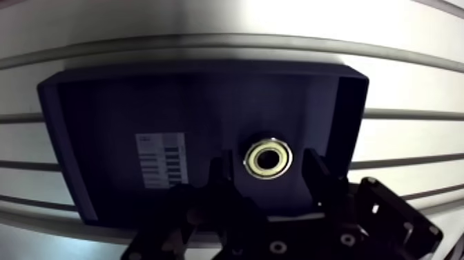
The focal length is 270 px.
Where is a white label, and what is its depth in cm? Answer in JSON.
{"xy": [160, 160], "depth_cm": 19.4}
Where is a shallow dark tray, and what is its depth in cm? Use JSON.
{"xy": [103, 138], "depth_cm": 18.4}
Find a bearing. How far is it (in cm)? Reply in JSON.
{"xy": [268, 158], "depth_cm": 18.9}
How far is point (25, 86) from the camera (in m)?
0.169
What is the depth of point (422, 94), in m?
0.179
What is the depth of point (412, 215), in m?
0.096
